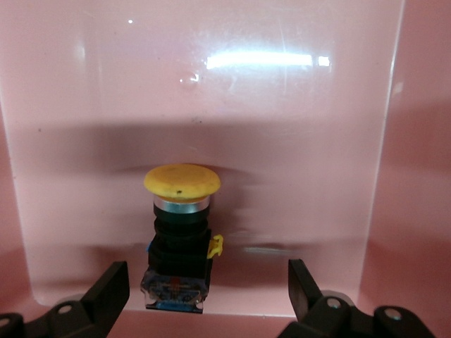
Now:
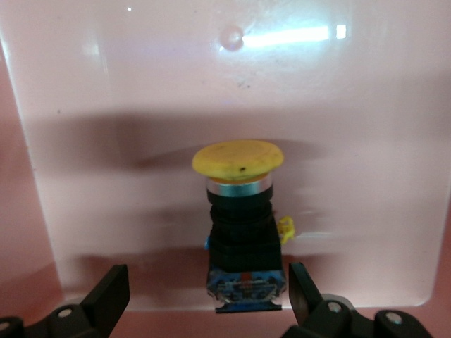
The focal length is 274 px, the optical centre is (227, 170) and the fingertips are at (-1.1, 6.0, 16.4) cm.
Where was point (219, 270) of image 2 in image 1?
[153, 271]
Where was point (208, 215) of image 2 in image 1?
[152, 224]
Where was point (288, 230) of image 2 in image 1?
[217, 247]
